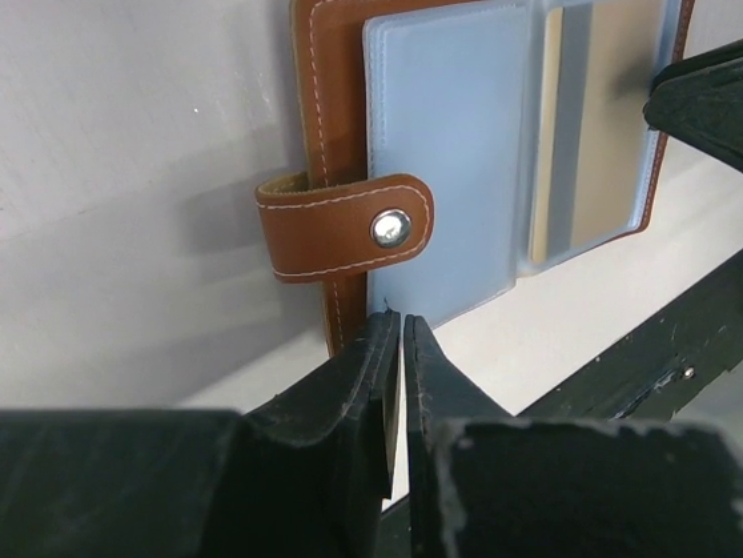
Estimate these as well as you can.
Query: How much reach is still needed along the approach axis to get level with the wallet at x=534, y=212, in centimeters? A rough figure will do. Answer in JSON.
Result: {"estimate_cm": 4}
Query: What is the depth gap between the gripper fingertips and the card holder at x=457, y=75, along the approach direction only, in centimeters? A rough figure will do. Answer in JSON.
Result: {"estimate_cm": 4}
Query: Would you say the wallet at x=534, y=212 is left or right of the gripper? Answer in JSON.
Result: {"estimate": "right"}
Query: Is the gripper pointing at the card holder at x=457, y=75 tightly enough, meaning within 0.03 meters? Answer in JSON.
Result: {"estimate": false}
